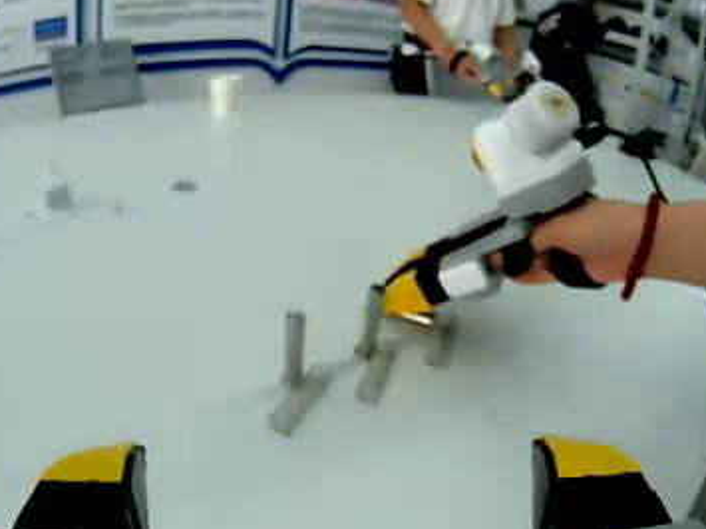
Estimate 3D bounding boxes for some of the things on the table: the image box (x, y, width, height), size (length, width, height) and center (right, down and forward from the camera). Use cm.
1. gray metal cylinder: [282, 310, 22, 80]; [1.1, 0.7, 5.7]; [-3.6, 5.7, 25.2] cm

